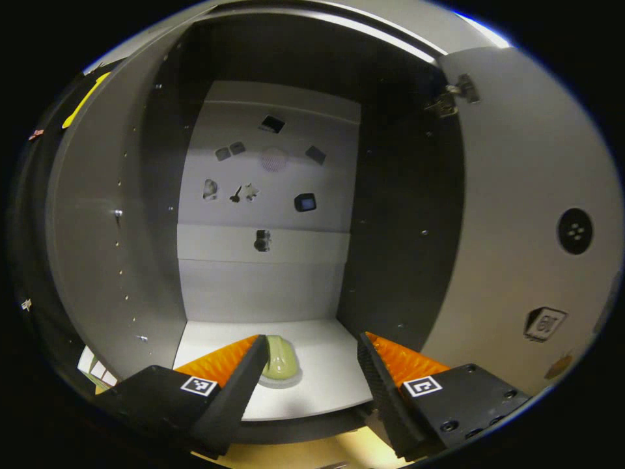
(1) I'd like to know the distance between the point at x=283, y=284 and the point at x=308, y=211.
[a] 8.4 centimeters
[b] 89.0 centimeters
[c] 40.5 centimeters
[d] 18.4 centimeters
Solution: d
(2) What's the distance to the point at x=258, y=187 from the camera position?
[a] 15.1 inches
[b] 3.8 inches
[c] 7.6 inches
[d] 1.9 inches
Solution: a
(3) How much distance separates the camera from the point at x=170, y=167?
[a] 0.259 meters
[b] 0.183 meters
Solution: a
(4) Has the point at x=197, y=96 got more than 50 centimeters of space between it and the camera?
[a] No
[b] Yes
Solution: a
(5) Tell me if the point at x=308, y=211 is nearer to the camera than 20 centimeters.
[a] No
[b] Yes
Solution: a
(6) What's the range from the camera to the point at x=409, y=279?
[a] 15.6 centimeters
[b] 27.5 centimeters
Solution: b
